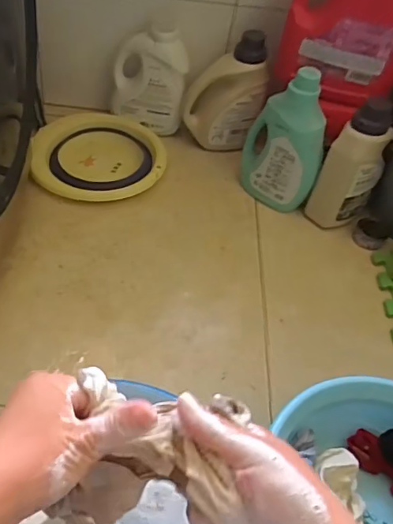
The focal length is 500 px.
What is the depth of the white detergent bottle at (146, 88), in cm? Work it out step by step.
Edges: (160, 23), (160, 136)
Actual size ≈ 26.5 cm
Size in the image = 136 − 23 = 113 px
Distance from the camera = focal length × actual size / size in the image = 500 × 26.5 / 113 = 117.3 cm
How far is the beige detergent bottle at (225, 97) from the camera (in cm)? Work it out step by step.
Edges: (262, 30), (201, 146)
Actual size ≈ 30.3 cm
Size in the image = √((262 − 201)² + (146 − 30)²) = 131 px
Distance from the camera = focal length × actual size / size in the image = 500 × 30.3 / 131 = 115.6 cm
